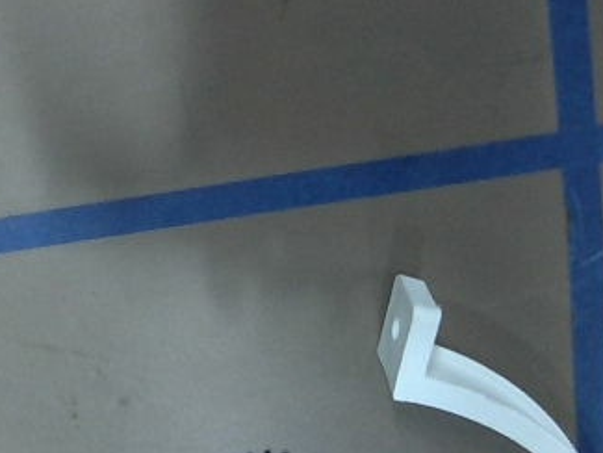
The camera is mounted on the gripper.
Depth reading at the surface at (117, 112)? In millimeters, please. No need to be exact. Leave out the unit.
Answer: 217
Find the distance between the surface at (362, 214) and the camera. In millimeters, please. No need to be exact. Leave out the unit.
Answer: 233
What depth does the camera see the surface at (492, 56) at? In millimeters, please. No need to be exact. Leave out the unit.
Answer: 225
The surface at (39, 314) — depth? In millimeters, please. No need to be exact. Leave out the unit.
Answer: 230
